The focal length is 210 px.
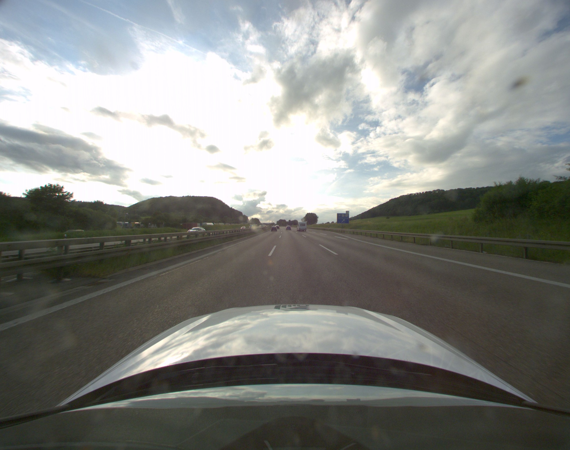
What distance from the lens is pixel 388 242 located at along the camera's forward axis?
17449mm

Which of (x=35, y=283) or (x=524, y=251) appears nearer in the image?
(x=35, y=283)

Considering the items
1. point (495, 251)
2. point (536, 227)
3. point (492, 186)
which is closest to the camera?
point (495, 251)

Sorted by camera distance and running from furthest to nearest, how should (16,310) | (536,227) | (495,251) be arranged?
(536,227), (495,251), (16,310)

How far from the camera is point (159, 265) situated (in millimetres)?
8875

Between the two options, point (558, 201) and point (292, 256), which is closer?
point (292, 256)

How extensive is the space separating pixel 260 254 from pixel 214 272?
4365 mm

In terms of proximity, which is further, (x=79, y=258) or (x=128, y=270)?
(x=128, y=270)

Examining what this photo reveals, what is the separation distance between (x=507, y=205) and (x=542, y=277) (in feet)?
46.1

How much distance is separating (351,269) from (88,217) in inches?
2393

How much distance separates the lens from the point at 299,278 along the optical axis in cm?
621

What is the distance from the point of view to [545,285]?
4.97 meters

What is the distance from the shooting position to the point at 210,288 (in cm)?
537

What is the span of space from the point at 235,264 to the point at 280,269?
2389 mm

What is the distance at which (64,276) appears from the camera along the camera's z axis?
22.2 ft

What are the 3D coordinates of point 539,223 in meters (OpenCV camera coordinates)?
(15.41, -0.02, 13.14)

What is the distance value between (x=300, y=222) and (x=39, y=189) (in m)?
51.4

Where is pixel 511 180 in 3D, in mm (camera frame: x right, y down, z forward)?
(18057, -3429, 17304)

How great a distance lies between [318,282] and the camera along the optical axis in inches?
225

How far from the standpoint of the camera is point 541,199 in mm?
13240

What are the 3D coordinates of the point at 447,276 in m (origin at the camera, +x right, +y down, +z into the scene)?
(4.49, 1.47, 6.04)

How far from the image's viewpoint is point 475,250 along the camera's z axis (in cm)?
1152

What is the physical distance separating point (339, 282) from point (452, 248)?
425 inches
